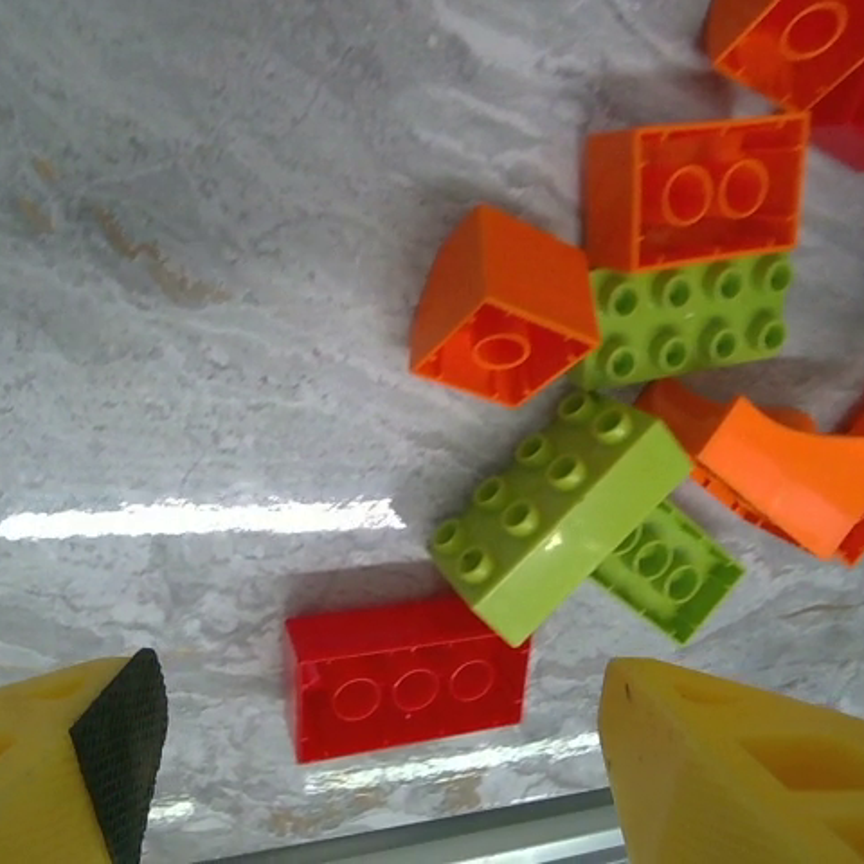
Answer true or false: the red brick near x=407, y=677 is to the left of the lime brick near x=560, y=513. true
Seen from the camera, which direction should I sweep my arm to get from the lime brick near x=560, y=513 over to the red brick near x=407, y=677: left or right? left
